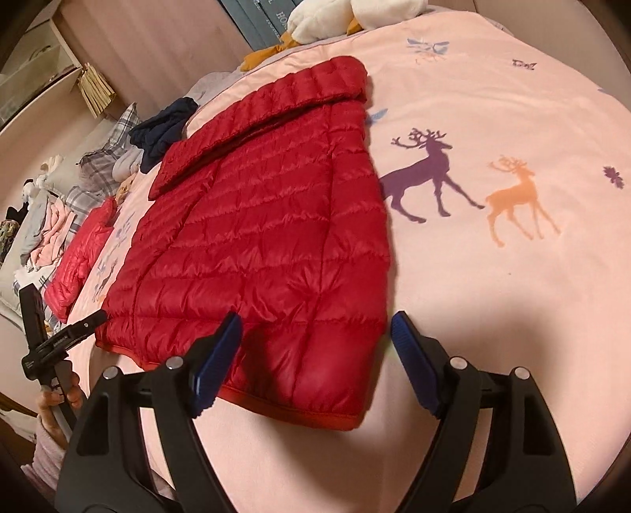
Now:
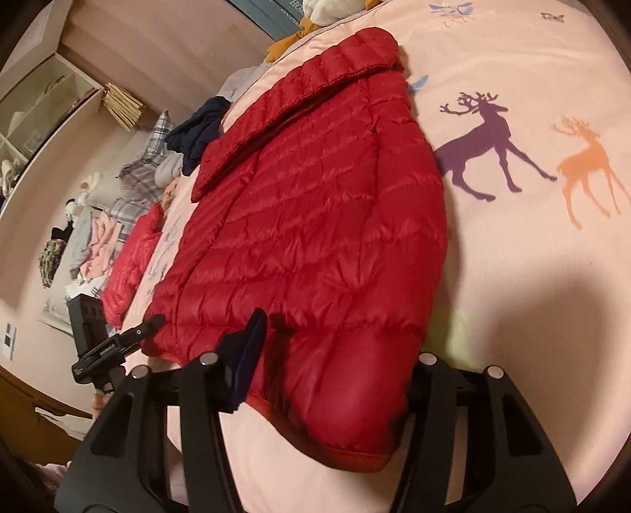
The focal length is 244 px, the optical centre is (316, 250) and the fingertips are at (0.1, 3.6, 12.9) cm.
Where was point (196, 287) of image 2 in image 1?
[154, 281]
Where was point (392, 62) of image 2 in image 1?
[356, 93]
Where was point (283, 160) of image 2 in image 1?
[243, 171]
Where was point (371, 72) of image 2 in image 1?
[336, 100]
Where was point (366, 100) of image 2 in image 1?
[326, 125]
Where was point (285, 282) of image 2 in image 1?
[240, 279]
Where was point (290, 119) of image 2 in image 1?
[254, 133]
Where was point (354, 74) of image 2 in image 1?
[320, 99]
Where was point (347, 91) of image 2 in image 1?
[311, 114]
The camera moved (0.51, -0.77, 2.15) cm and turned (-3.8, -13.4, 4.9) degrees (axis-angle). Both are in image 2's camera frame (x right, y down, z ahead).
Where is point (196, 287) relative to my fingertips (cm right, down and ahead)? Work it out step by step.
Match in image 1: (154, 281)
Lens distortion: too large to triangulate
Estimated depth ≈ 18.5 cm
Right of the camera ≈ -10.1 cm
Down from the camera ≈ 3.1 cm
From the fingertips = (right, down, depth) - fingertips = (-10.1, 3.1, 18.5) - (0.1, 3.6, 12.9) = (-10.2, -0.5, 5.6) cm
Between the fingers? no
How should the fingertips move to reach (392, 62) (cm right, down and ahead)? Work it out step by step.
Match in image 1: (356, 93)
Lens distortion: too large to triangulate
Estimated depth ≈ 19.4 cm
Right of the camera ≈ 8.2 cm
Down from the camera ≈ -20.2 cm
From the fingertips = (right, down, depth) - fingertips = (8.2, -20.2, 19.4) - (0.1, 3.6, 12.9) = (8.1, -23.8, 6.5) cm
Between the fingers? no
